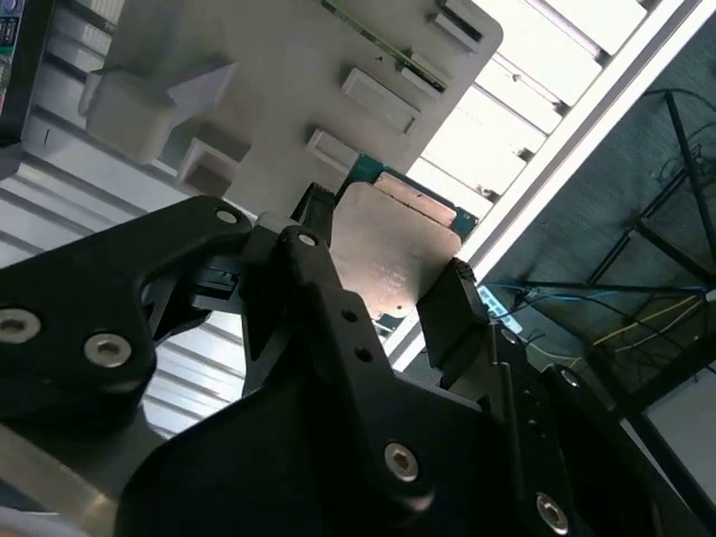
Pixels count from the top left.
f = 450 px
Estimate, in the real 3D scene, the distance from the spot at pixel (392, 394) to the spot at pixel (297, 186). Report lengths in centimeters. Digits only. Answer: 28.2
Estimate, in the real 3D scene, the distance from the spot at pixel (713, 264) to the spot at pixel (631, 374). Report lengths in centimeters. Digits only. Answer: 44.8
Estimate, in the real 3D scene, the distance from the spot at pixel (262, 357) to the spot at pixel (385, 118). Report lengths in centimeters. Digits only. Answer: 24.0
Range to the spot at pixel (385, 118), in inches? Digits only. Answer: 12.0
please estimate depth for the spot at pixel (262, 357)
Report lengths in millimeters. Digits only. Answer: 101
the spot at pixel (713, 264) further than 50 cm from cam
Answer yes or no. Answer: yes
